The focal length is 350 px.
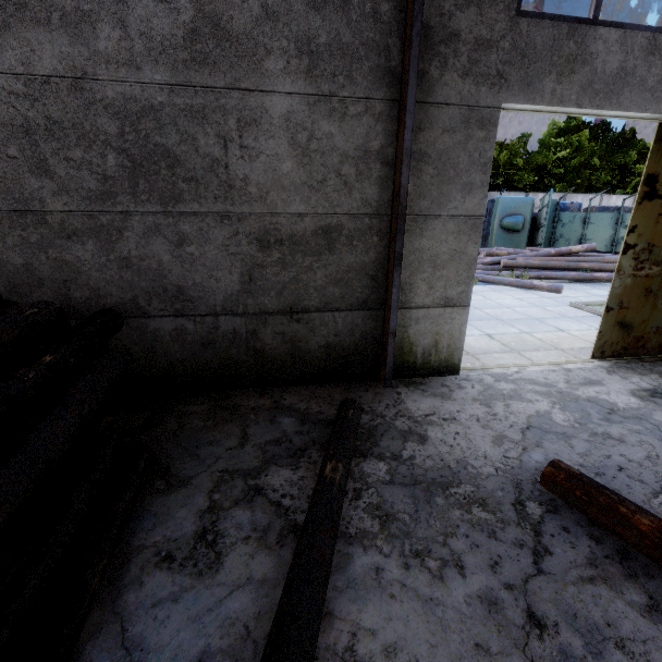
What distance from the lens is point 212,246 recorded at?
4464mm

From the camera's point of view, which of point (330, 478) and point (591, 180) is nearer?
point (330, 478)

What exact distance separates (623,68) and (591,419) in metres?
4.67

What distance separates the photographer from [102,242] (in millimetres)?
4233

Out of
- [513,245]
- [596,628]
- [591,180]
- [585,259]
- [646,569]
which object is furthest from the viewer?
[591,180]

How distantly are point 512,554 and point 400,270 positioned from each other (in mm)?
3295

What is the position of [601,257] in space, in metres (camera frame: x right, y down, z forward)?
(11.14, -3.03, 14.37)

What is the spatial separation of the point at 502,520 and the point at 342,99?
15.7ft

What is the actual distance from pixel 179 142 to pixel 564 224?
21519 mm

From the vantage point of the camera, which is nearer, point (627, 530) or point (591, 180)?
point (627, 530)

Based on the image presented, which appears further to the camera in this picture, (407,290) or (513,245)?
(513,245)

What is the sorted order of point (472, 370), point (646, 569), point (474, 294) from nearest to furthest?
point (646, 569), point (472, 370), point (474, 294)

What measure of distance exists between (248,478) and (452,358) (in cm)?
367

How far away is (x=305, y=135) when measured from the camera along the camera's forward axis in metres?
4.22

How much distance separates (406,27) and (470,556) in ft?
17.9

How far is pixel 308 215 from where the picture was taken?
14.9ft

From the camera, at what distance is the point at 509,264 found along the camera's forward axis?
14.8 metres

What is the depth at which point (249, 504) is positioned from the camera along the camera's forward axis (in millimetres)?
3231

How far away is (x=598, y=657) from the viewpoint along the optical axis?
219 centimetres

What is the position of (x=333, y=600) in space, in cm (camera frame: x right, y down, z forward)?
(2, 189, 246)

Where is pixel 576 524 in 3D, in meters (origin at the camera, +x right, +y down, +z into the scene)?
(2.17, 1.71, 3.10)

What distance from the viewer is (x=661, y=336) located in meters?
6.56

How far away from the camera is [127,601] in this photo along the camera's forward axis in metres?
2.43
